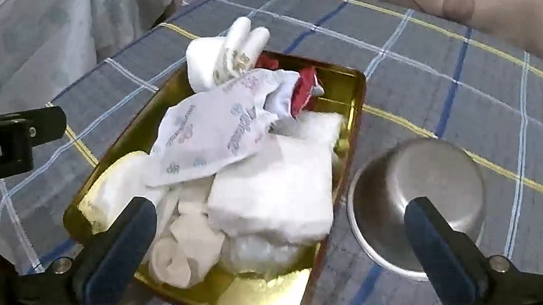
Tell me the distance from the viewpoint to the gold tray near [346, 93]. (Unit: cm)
29.9cm
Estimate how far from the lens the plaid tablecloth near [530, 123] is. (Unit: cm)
28.5cm
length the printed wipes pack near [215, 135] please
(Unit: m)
0.113m
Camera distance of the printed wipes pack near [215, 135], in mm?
180mm
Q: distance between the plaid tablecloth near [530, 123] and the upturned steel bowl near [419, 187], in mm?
232mm
